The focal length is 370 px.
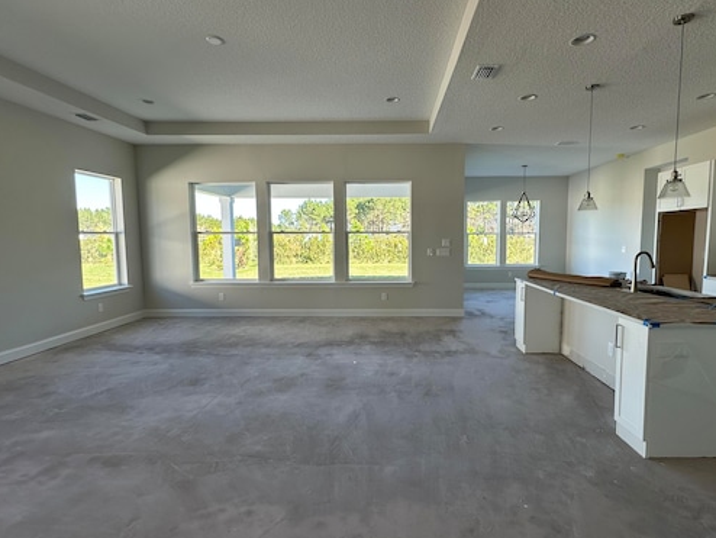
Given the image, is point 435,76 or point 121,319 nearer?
point 435,76

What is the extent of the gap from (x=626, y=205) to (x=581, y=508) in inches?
258

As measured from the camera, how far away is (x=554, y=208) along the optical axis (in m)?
9.16

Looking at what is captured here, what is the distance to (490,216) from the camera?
943 cm

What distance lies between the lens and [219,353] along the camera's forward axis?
4629mm

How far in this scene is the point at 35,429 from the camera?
2910 millimetres

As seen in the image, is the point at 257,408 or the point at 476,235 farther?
the point at 476,235

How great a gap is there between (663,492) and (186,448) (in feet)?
9.33

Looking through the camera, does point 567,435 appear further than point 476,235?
No

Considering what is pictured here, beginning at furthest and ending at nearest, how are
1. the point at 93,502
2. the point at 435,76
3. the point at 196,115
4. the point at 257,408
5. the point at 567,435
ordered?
the point at 196,115 > the point at 435,76 > the point at 257,408 > the point at 567,435 > the point at 93,502

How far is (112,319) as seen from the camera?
6.05 metres

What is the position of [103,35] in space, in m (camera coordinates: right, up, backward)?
(-2.10, 1.95, -3.33)

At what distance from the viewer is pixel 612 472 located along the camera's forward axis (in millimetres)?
2072

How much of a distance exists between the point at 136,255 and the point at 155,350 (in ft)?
8.12

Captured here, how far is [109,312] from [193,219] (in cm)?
189

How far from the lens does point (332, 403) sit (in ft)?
10.3

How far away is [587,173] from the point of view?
26.5 ft

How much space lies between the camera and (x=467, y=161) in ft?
24.7

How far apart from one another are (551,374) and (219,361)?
3524mm

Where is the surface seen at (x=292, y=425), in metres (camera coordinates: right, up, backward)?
(-0.47, -1.15, -2.81)

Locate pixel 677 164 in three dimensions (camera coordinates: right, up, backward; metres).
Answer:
(4.94, 1.61, -5.37)

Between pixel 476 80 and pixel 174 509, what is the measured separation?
389cm

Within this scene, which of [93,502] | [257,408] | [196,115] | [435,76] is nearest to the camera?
[93,502]
